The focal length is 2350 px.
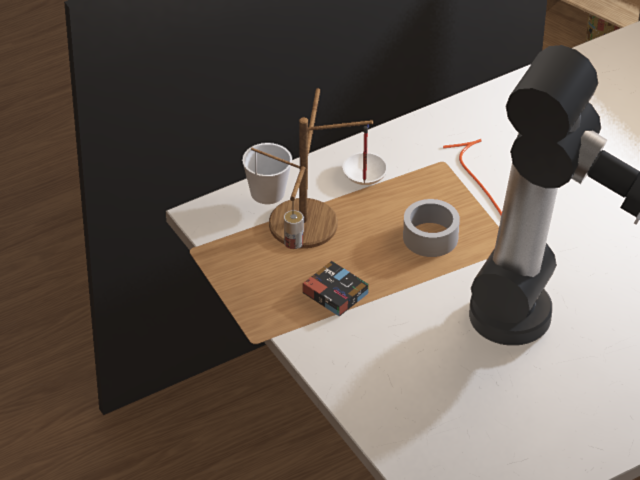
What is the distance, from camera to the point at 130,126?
4501 mm

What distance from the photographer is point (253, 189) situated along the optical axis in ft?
13.614

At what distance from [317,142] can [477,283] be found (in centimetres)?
98.6

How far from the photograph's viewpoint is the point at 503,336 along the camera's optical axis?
3.953 m

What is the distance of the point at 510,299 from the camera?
390.3 centimetres

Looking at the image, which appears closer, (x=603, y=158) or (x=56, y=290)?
(x=603, y=158)

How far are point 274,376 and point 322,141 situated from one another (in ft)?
1.863

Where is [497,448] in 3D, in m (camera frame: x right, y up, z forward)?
(0.288, -0.338, 3.807)

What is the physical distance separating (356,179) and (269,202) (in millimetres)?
188

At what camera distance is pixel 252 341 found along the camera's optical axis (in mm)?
3973

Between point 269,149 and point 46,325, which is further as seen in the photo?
point 46,325

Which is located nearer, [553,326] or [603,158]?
[603,158]

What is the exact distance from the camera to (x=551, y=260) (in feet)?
12.948

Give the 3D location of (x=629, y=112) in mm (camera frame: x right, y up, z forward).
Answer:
(581, 239, 4406)

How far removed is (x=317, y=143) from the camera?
482.6 centimetres

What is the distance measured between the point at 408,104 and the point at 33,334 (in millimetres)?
987

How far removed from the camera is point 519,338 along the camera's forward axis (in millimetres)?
3955
